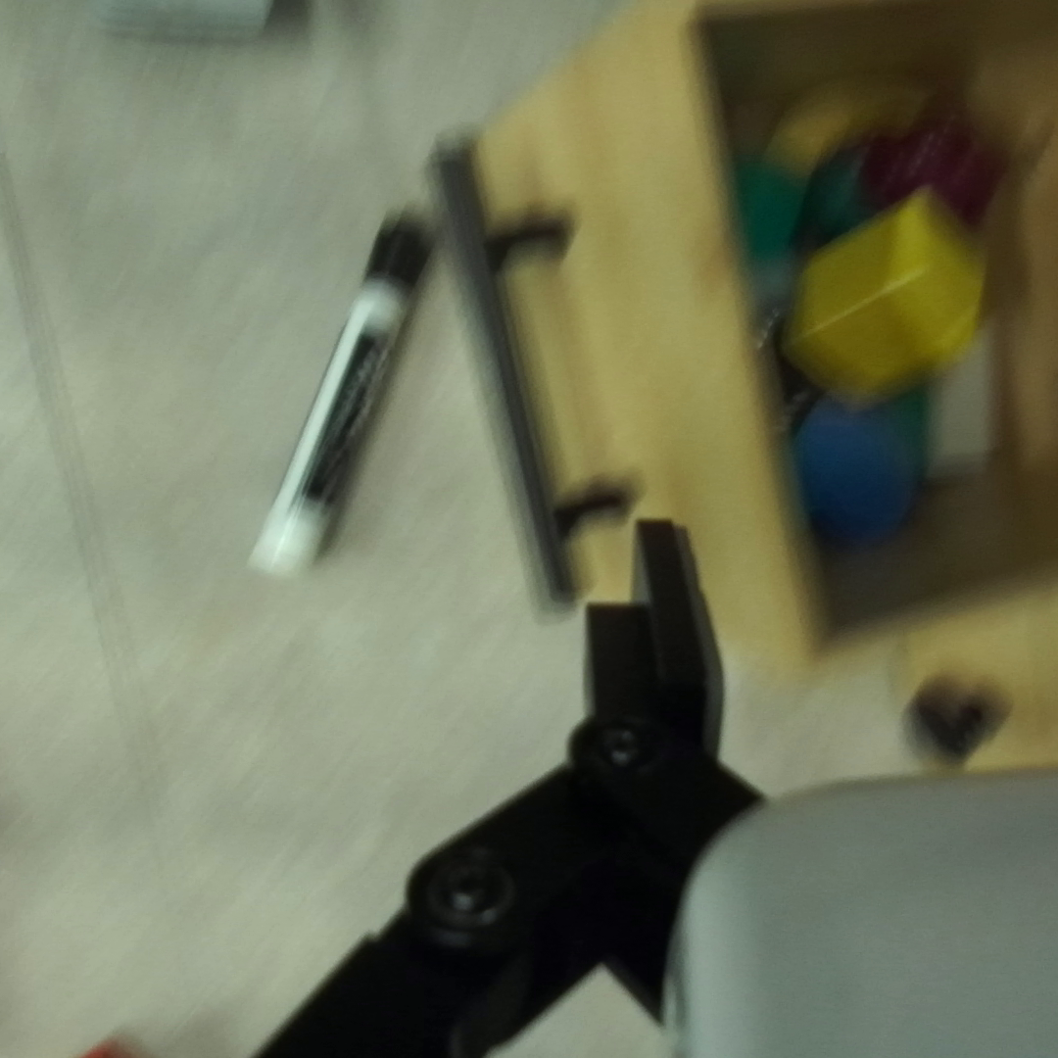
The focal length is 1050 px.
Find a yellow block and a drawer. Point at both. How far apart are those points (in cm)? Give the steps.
Yellow block: pixel (889, 295), depth ≈ 30.6 cm
Drawer: pixel (642, 376), depth ≈ 25.6 cm
Difference across the image ≈ 8.3 cm
Depth difference = 30.6 - 25.6 = 5.0 cm
Total distance = √(difference across the image² + depth difference²) = √(8.3² + 5.0²) = 9.7 cm
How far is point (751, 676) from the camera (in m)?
0.41
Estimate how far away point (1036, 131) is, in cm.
33.9
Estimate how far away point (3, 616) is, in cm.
31.3
